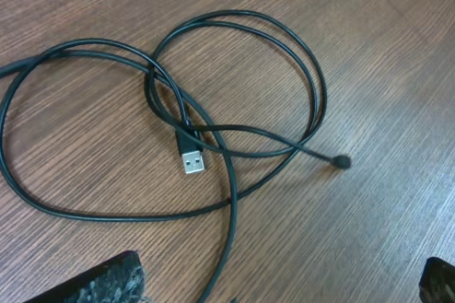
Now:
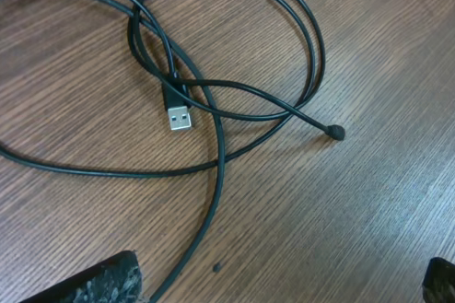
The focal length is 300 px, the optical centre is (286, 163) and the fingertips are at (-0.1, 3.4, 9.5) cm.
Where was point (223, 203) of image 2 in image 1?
[237, 239]
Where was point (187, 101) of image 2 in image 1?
[199, 145]
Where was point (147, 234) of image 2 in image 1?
[167, 273]
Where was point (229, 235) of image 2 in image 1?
[244, 270]
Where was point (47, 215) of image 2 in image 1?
[75, 260]
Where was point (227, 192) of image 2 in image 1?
[240, 229]
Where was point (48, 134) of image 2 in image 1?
[75, 186]
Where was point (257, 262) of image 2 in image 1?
[272, 296]
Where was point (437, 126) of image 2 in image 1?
[441, 149]
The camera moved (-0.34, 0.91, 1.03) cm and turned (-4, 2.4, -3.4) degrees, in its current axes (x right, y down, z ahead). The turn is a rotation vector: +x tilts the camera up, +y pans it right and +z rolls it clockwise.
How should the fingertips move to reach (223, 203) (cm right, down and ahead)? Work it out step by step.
In image 1: (237, 239)
Lens distortion: small, but there's too little parallax to triangulate reliably
Depth: about 18.2 cm
Right of the camera = (x - centre x) * depth / focal length = (223 - 286) * 18.2 / 300 = -3.8 cm
Down from the camera = (y - centre y) * depth / focal length = (203 - 163) * 18.2 / 300 = 2.4 cm
Offset = (right, down, depth) - fingertips = (-3.8, 2.4, 18.2) - (-0.1, 3.4, 9.5) = (-3.7, -1.0, 8.7) cm
Between the fingers? no
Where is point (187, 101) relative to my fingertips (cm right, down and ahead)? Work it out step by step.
In image 1: (199, 145)
Lens distortion: small
With the camera's turn undone = (199, 145) rotated by (4, -2.4, 3.4) degrees = (186, 118)
Shift in y = 118 - 101 = 17 px
Pixels from centre = 118 - 163 = -45 px
Depth = (focal length * move down - pixels from centre * move ahead) / shift = (300 * 0.91 - (-45) * 1.03) / 17 = (273 - (-46.35)) / 17 = 319.35 / 17 = 18.8 cm
Right of the camera = (x - centre x) * depth / focal length = (187 - 286) * 18.8 / 300 = -6.2 cm
Down from the camera = (y - centre y) * depth / focal length = (101 - 163) * 18.8 / 300 = -3.9 cm
Offset = (right, down, depth) - fingertips = (-6.2, -3.9, 18.8) - (-0.1, 3.4, 9.5) = (-6.1, -7.3, 9.3) cm
Between the fingers? no
